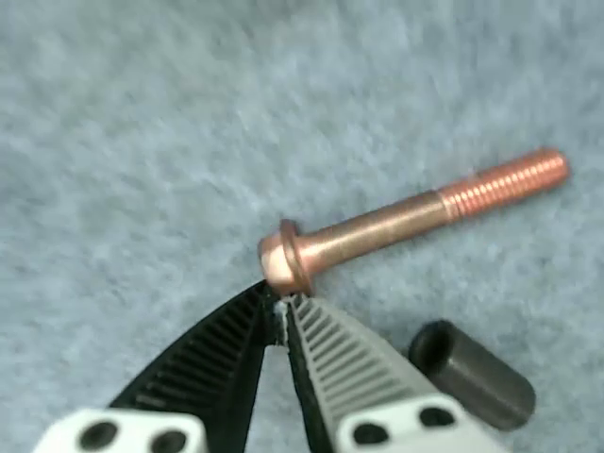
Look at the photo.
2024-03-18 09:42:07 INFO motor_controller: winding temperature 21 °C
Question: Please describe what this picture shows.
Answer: The picture shows a copper-coloured bolt with its head at the tips of two ribbed gripper fingers, with a dark hollow cylinder nearby on a mottled grey surface.

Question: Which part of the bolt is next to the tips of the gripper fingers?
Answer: Its flanged head.

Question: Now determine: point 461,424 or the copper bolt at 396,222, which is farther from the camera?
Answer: The copper bolt at 396,222

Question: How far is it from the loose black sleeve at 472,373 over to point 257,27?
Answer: Around 10.3 centimeters

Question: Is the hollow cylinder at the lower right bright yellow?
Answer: No, it is dark grey.

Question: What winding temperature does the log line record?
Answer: The recorded winding temperature is 21 °C.

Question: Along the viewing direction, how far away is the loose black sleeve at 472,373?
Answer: Around 11.7 centimeters

